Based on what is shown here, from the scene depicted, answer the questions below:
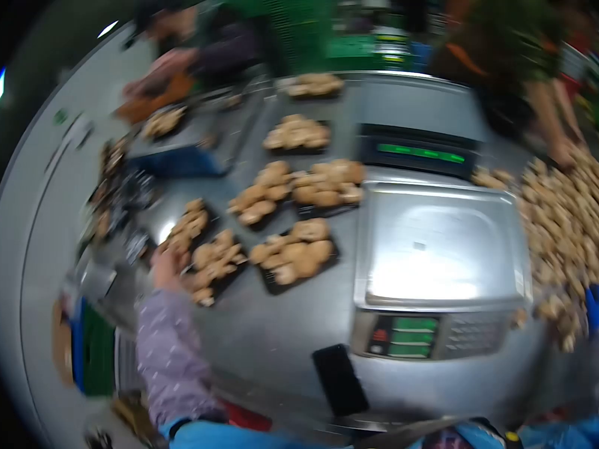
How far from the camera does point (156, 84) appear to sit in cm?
66.6

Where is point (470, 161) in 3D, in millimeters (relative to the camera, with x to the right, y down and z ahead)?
(422, -163, 448)

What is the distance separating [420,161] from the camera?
497mm

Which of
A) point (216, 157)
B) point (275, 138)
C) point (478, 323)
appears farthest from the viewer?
point (216, 157)

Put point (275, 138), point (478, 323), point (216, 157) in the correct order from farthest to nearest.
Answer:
point (216, 157) → point (275, 138) → point (478, 323)

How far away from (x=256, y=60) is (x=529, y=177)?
3.941 ft

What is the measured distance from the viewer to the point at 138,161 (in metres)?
0.766

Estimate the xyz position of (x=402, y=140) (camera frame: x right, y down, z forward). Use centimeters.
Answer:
(24.1, -20.2, 48.7)

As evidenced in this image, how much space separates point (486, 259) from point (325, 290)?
0.335 m

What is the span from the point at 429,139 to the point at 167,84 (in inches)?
38.38

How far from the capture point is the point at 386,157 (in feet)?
1.712

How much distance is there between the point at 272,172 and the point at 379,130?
11.46 inches

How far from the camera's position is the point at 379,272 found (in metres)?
0.358

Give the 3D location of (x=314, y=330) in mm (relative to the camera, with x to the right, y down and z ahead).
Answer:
(28, 222, 449)

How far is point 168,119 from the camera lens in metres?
0.609

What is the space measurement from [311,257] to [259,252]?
0.388 feet

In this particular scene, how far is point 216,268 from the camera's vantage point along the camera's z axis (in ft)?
1.780

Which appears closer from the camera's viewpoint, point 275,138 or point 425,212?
point 425,212

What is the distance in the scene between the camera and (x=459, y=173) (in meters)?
0.467

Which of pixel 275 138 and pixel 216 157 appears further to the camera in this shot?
pixel 216 157

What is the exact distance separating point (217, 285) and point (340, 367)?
0.354 m

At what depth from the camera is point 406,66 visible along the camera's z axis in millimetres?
1495

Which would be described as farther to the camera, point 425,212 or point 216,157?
point 216,157
